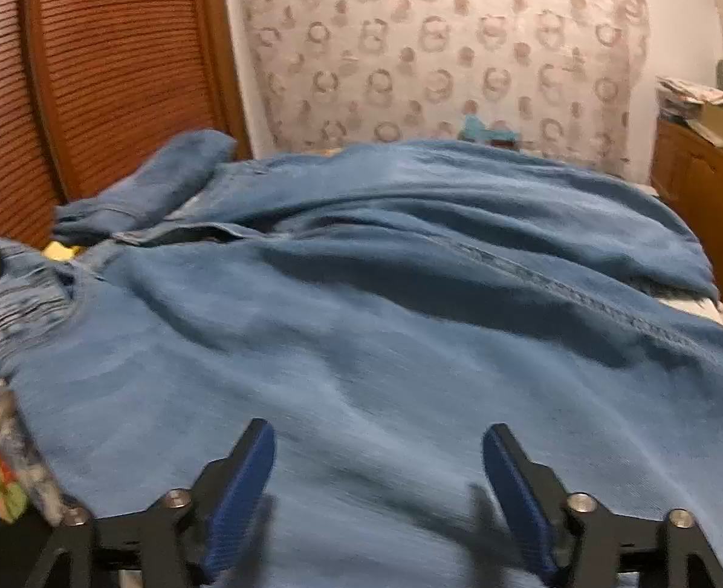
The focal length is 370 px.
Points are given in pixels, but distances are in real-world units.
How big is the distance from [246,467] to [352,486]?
0.052m

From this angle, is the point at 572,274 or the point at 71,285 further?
the point at 71,285

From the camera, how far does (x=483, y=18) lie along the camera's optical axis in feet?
4.788

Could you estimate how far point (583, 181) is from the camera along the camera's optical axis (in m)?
0.327

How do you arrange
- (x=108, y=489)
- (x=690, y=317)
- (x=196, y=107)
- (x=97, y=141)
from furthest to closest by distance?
(x=196, y=107)
(x=97, y=141)
(x=690, y=317)
(x=108, y=489)

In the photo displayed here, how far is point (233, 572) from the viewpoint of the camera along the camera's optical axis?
0.099 meters

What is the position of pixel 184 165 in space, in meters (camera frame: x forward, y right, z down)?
(0.428, -0.232, -0.172)

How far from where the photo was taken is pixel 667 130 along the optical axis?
1315mm

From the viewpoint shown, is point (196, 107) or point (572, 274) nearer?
point (572, 274)

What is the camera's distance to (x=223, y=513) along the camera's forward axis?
67 mm

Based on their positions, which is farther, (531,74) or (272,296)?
(531,74)

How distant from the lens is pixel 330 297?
210 millimetres

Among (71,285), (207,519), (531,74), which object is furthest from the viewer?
(531,74)

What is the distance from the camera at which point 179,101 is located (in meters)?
1.014

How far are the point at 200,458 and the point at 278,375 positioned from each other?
55mm

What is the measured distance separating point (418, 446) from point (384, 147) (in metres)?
0.343

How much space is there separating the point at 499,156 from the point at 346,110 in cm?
184.8

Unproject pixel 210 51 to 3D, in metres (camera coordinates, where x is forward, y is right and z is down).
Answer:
(1.070, -0.556, -0.896)

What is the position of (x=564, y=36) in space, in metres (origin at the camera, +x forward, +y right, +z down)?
(1.350, 0.996, -1.348)

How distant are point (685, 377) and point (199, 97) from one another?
56.22 inches

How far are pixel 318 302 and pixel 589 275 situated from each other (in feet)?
0.502

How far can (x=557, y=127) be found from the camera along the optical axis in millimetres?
1654

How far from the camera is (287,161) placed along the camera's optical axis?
17.63 inches
